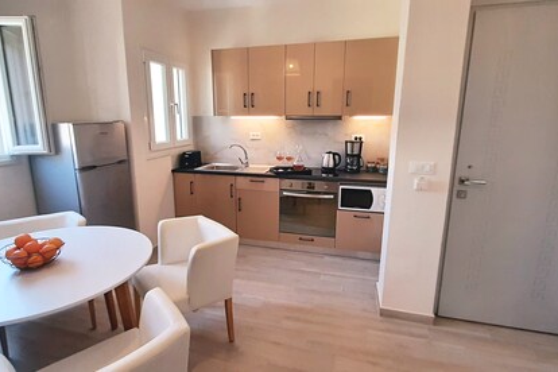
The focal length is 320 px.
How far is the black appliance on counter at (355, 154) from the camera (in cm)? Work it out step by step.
Endpoints: (353, 139), (353, 172)
Real span ≈ 36.3 cm
Apparent span = 172 - 139 = 33 px
Depth = focal length * real span / apparent span = 320 * 36.3 / 33 = 352.0 cm
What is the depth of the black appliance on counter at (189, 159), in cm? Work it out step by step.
Endpoints: (177, 161), (202, 161)
Real span ≈ 30.1 cm
Apparent span = 202 - 177 = 25 px
Depth = focal length * real span / apparent span = 320 * 30.1 / 25 = 385.3 cm
